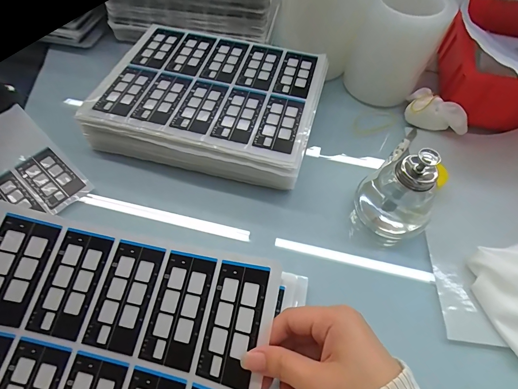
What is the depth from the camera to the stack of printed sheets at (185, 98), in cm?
42.0
